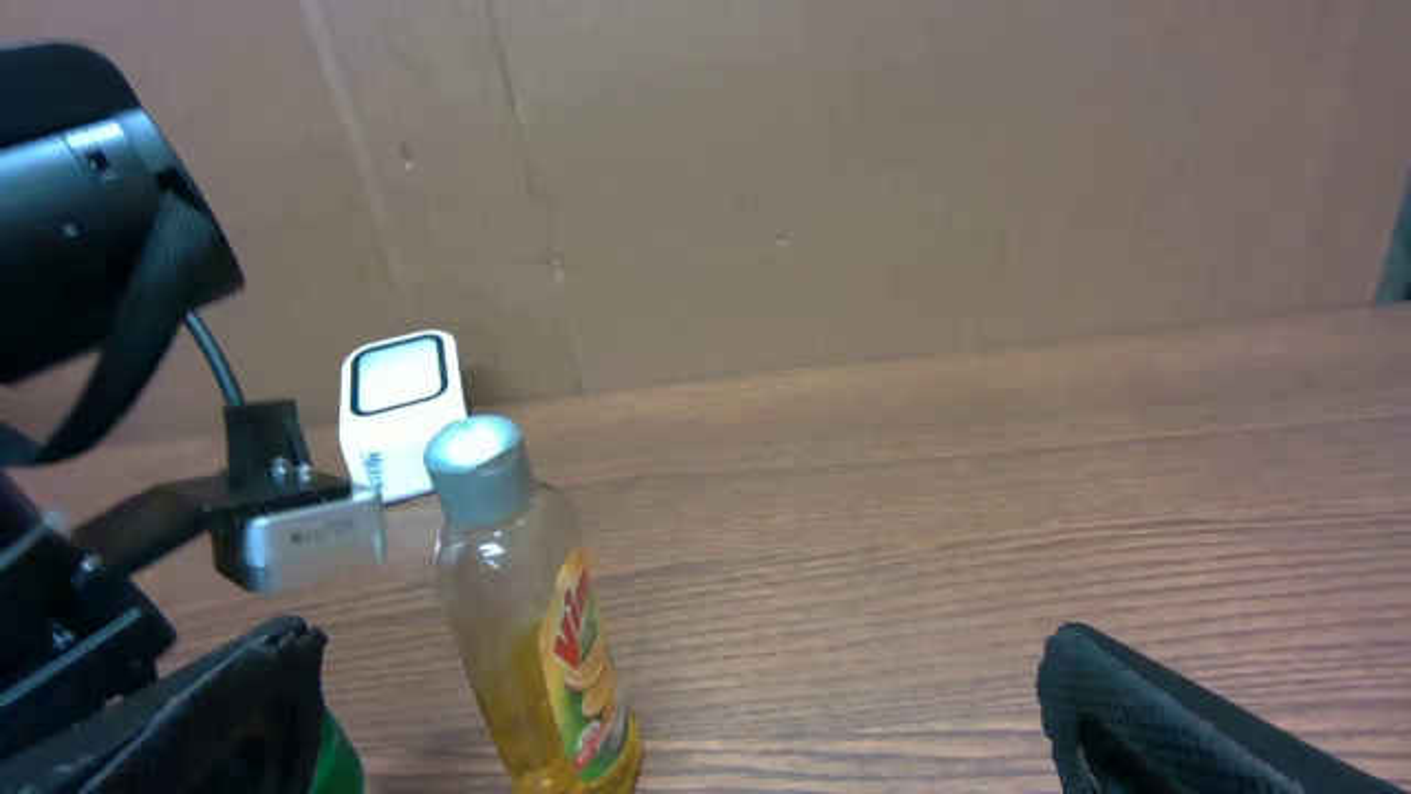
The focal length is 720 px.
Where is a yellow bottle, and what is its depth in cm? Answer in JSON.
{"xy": [512, 559], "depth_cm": 22.8}
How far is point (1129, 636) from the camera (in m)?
0.317
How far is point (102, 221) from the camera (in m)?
0.164
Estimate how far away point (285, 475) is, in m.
0.227
